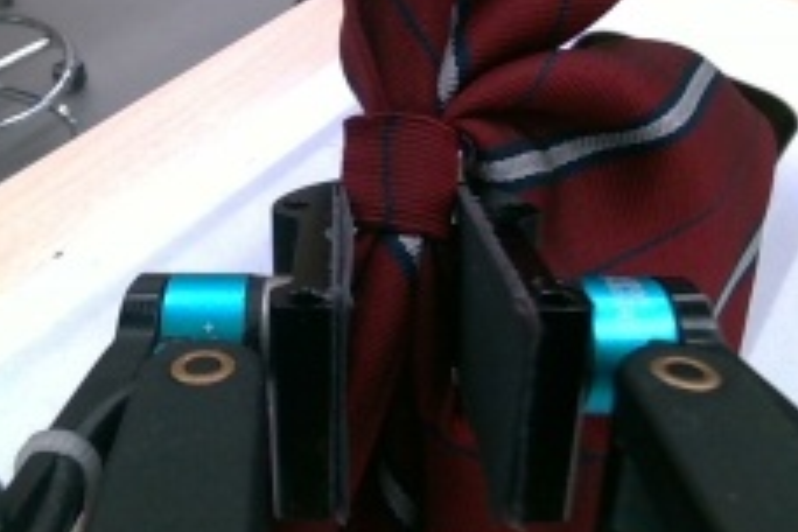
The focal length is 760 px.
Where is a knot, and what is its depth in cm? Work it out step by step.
Position in the image: (400, 169)
Edges: (400, 117), (400, 232)
Apparent size = 232 - 117 = 115 px
Real size ≈ 1.5 cm
Distance = focal length · real size / apparent size = 760 · 1.5 / 115 = 9.9 cm
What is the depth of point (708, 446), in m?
0.06
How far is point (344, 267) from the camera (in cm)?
8.7
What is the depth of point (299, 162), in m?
0.33
